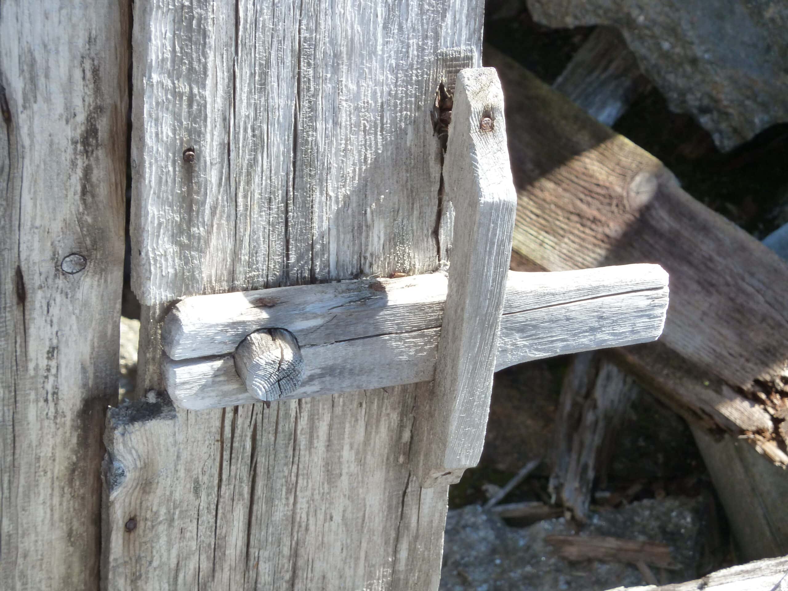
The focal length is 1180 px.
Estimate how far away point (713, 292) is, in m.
0.806
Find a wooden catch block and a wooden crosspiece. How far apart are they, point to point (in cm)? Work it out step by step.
Wooden catch block: pixel (399, 327), depth ≈ 58.1 cm
Wooden crosspiece: pixel (418, 312), depth ≈ 58.5 cm
Difference across the image ≈ 1.2 cm
Depth difference = 58.5 − 58.1 = 0.4 cm
Total distance = √(difference across the image² + depth difference²) = √(1.2² + 0.4²) = 1.3 cm
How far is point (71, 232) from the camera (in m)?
0.556
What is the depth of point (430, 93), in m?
0.583
